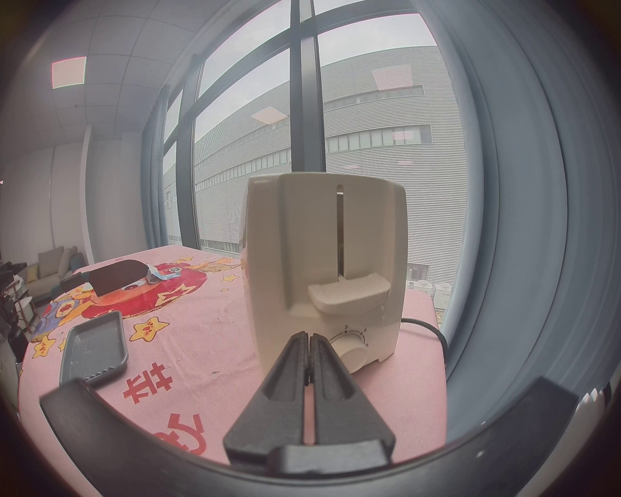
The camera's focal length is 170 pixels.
(1) Assess if pixel (182, 231) is at a larger distance from the camera than pixel (256, 193). Answer yes or no.
Solution: Yes
(2) Assess if pixel (191, 256) is at a larger distance from the camera than pixel (406, 130). Answer yes or no.
Solution: Yes
(3) Assess if pixel (220, 239) is at a larger distance from the camera than pixel (419, 185). Answer yes or no.
Solution: Yes
(4) Depth estimate for pixel (180, 228), please. I need it in centimeters.
Solution: 140.6 cm
